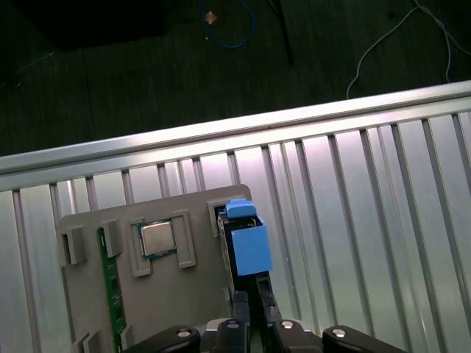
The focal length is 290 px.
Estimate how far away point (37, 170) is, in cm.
32.1
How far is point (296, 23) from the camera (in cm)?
121.2
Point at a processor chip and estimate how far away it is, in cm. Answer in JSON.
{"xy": [157, 240], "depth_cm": 30.2}
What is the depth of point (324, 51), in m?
1.208
